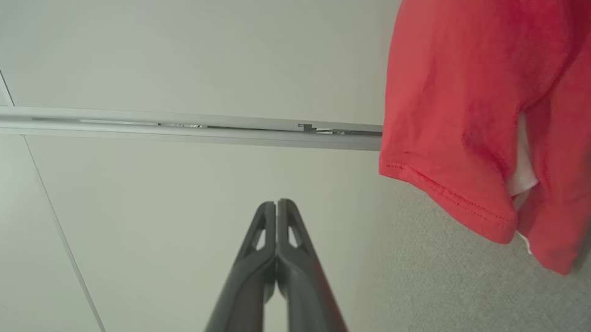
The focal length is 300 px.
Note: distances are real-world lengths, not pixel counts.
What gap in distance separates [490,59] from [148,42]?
431 millimetres

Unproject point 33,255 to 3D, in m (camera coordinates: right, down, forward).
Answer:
(-0.588, 0.200, 0.624)

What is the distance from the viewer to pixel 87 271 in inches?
25.37

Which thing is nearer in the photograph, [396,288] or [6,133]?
[396,288]

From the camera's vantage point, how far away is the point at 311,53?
475 millimetres

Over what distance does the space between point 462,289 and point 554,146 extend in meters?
0.14

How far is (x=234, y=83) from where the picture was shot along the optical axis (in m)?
0.46

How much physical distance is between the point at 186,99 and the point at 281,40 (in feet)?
0.56

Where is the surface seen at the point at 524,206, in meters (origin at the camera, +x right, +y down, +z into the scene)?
(0.139, 0.025, 0.190)

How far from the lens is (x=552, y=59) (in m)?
0.15

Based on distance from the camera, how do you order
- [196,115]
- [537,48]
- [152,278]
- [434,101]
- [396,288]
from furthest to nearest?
[152,278], [196,115], [396,288], [434,101], [537,48]

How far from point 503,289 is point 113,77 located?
53.4 centimetres

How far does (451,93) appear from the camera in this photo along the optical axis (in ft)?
0.58

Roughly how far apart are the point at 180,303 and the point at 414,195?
605 mm

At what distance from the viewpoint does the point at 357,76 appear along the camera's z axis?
506mm

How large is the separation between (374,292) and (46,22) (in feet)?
2.06

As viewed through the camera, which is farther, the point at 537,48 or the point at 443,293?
the point at 443,293

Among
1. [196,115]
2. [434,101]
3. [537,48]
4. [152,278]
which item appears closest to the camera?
[537,48]

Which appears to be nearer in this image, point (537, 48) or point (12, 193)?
point (537, 48)

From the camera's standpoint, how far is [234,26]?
424 mm

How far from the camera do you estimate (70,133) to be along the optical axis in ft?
1.62

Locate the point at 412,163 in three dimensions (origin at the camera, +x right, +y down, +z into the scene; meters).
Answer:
(0.087, -0.002, 0.233)

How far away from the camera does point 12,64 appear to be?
44.0 centimetres
